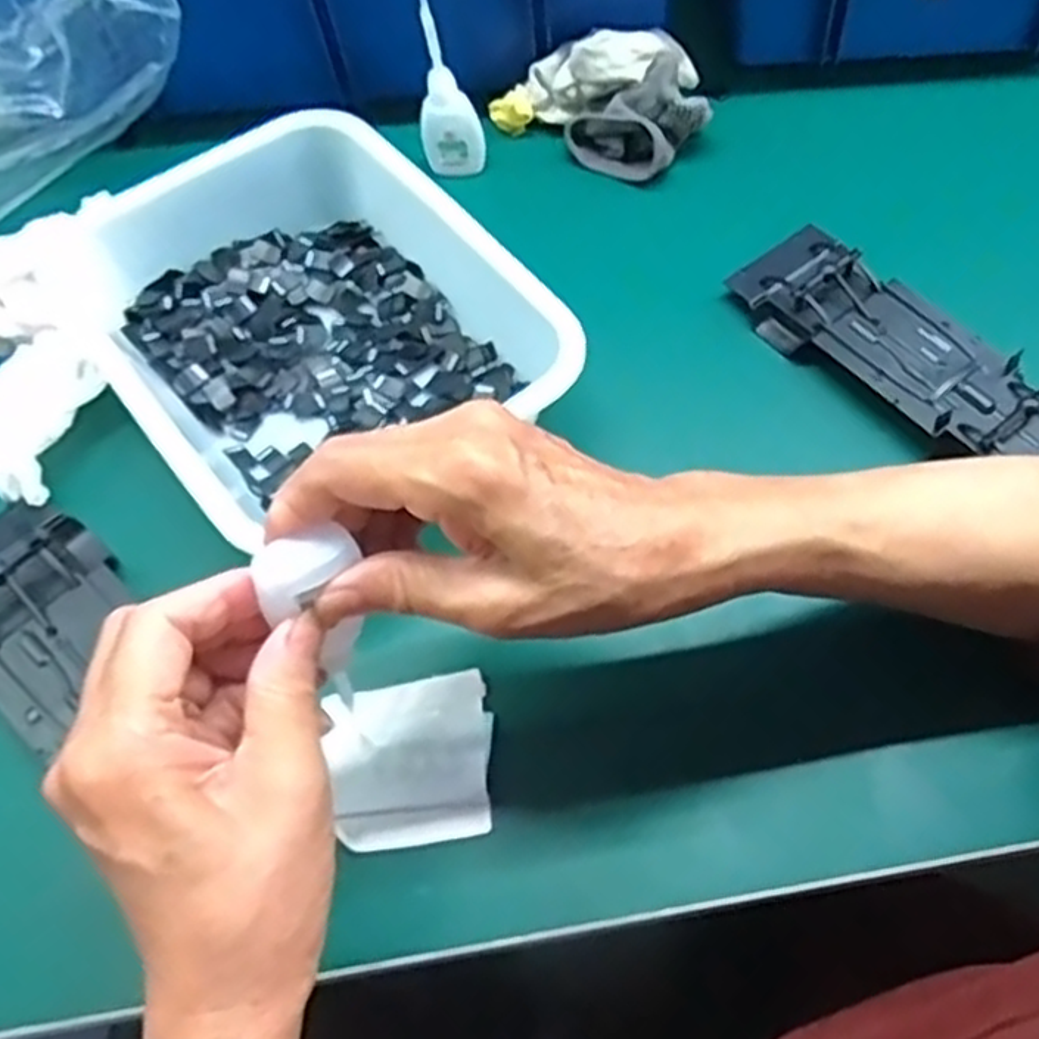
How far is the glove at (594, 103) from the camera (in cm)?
59.4
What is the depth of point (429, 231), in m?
0.462
